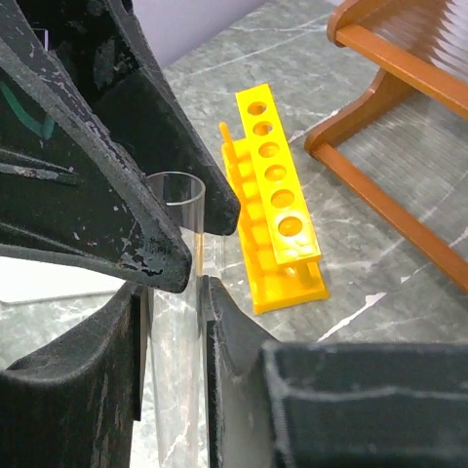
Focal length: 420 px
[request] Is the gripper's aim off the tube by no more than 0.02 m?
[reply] no
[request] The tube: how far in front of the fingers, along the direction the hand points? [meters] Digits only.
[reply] 0.012
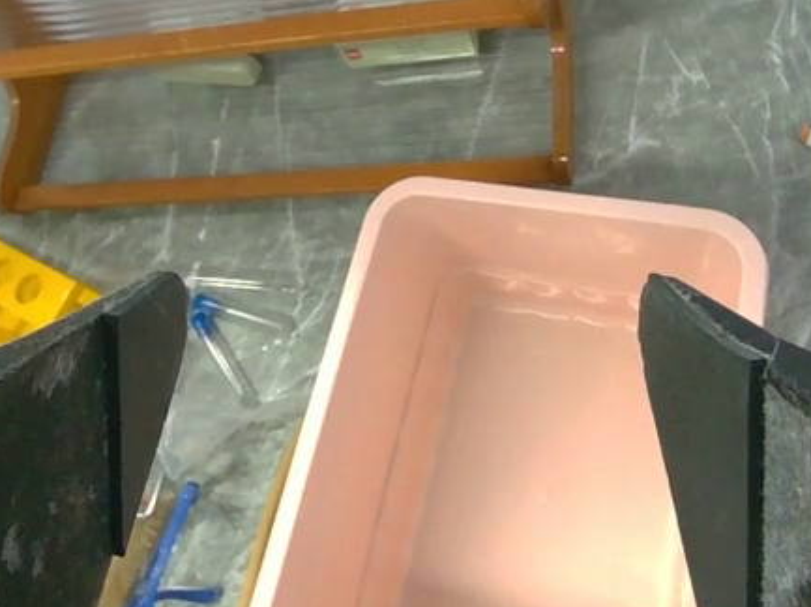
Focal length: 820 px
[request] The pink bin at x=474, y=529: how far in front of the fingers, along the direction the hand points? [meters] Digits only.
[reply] 0.084
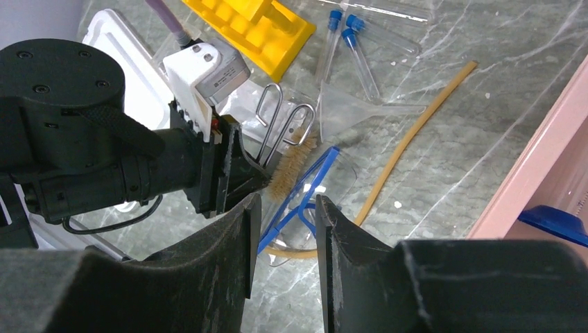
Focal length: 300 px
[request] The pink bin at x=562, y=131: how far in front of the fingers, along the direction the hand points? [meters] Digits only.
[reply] 0.019
